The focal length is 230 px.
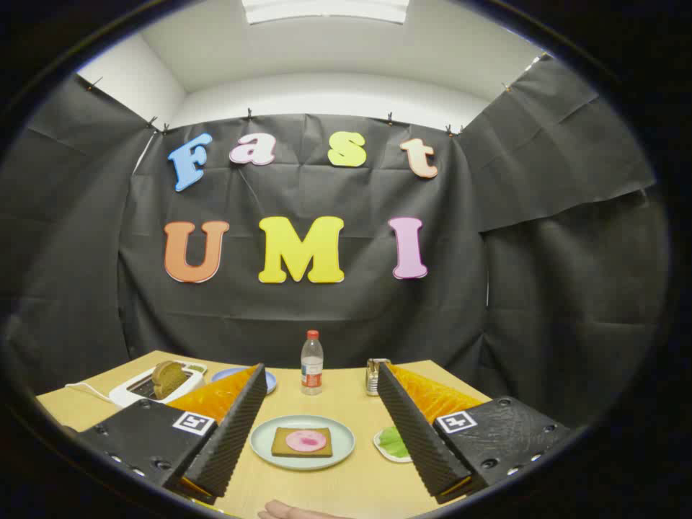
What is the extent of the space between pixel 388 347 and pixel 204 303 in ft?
2.671

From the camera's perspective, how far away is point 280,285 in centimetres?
89.6

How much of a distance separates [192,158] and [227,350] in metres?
1.066

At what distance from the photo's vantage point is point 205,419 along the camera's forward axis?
2.24 inches

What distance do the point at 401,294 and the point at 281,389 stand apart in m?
0.641

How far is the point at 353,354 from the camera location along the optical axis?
906 mm

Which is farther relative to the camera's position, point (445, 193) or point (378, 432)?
point (445, 193)

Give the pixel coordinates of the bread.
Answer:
(302, 442)

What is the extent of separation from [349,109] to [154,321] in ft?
5.238

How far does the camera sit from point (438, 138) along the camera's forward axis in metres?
1.088

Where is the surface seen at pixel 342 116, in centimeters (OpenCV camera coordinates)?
(-0.3, -89.6, 103.4)

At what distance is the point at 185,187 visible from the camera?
2.791ft

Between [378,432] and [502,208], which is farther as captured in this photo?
[502,208]

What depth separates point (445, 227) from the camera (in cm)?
101.5

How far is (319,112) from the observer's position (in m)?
1.026

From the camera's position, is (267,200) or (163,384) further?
(267,200)

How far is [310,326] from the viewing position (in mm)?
890

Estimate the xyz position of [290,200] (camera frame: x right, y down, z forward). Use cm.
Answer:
(-23.1, -28.8, 94.0)
